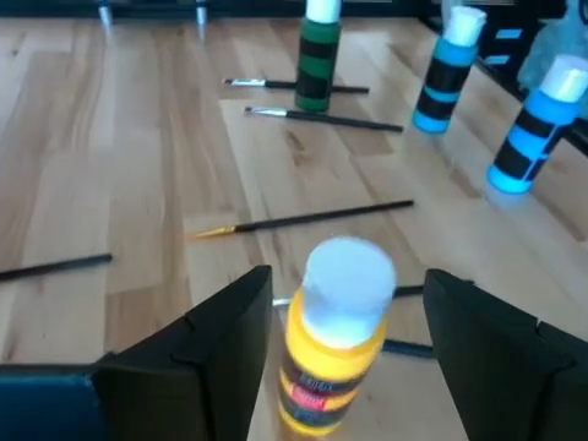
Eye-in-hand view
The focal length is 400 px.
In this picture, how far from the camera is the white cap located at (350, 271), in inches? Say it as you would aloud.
Five inches.

